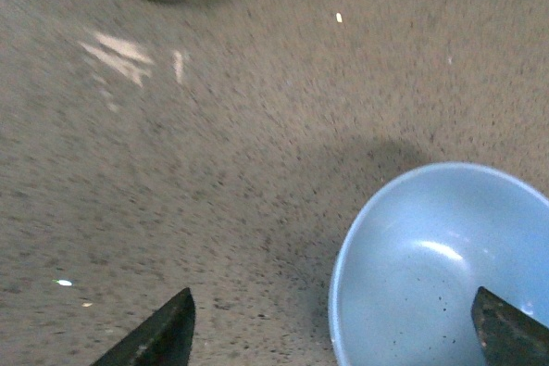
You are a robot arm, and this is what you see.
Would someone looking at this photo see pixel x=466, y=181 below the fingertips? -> No
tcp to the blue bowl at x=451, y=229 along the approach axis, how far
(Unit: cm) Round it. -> About 10 cm
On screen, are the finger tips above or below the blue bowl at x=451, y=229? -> Below
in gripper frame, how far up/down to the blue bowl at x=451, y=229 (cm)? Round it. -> Down by 4 cm
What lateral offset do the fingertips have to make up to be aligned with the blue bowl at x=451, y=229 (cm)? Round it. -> Right by 8 cm
